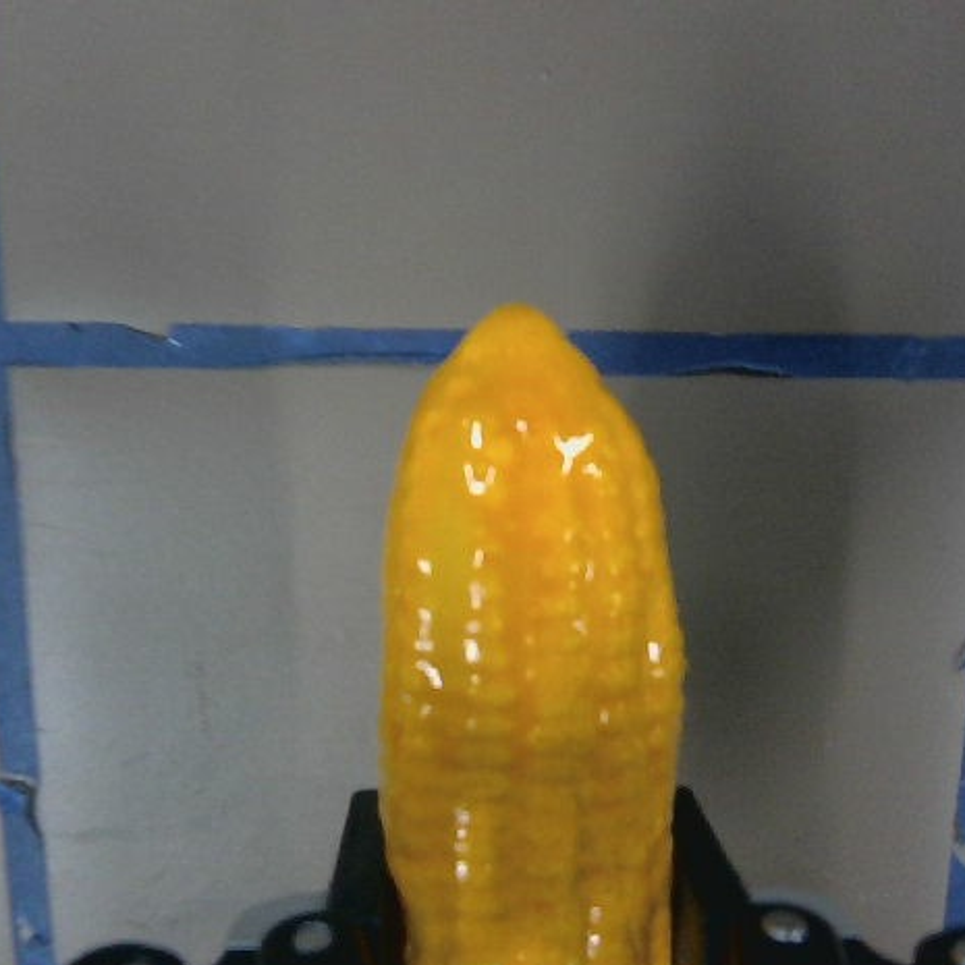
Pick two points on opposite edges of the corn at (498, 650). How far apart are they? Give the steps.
True span ≈ 4.5 cm
Edges: (387, 650), (681, 650)
Apparent span = 681 - 387 = 294 px
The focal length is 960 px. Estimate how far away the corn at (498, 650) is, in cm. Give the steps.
Depth = focal length × true span / apparent span = 960 × 4.5 / 294 = 14.7 cm
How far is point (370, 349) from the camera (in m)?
0.207
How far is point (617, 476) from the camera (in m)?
0.145
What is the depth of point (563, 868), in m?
0.135
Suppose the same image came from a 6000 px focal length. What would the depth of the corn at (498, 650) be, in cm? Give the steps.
Depth = focal length × true span / apparent span = 6000 × 4.5 / 294 = 91.8 cm
